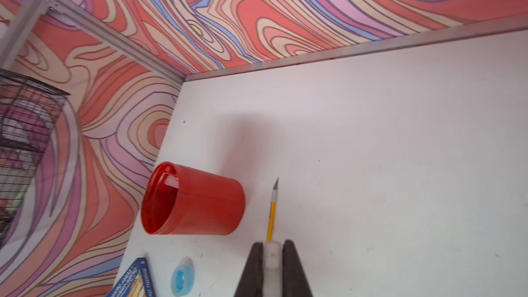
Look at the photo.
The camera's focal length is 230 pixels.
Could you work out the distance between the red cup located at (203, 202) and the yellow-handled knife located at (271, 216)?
0.123 m
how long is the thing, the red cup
0.176 m
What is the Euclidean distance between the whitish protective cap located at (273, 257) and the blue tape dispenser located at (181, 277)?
0.491 m
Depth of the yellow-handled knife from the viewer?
0.415 m
